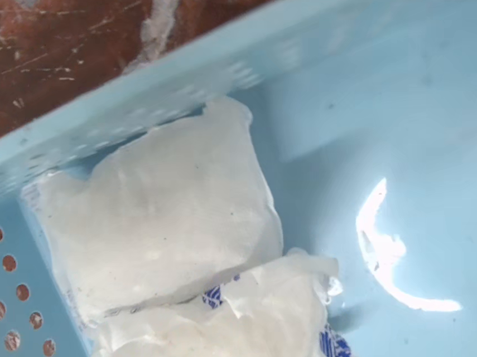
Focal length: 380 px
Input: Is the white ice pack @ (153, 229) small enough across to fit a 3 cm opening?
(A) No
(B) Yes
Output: A
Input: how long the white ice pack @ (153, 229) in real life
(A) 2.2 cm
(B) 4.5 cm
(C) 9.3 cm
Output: C
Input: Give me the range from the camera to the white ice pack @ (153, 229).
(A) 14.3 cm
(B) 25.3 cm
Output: A
